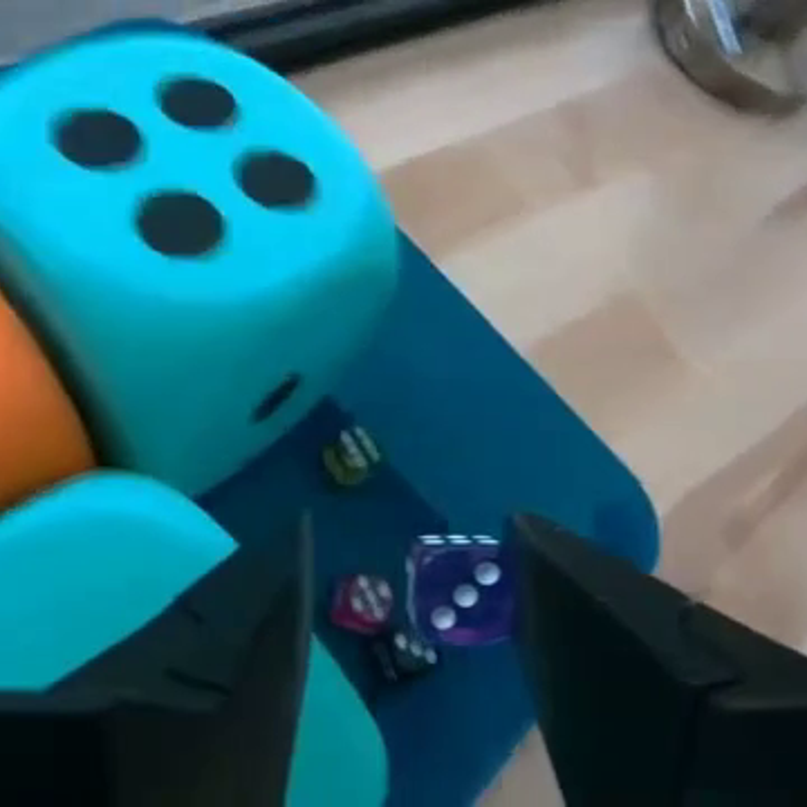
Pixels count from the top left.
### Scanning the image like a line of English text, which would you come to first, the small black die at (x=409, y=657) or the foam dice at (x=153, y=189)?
the foam dice

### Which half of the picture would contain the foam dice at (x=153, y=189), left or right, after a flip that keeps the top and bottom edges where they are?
right

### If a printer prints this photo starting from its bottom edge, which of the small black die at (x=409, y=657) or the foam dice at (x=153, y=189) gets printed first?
the small black die

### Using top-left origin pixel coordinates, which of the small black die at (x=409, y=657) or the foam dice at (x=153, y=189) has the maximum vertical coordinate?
the small black die

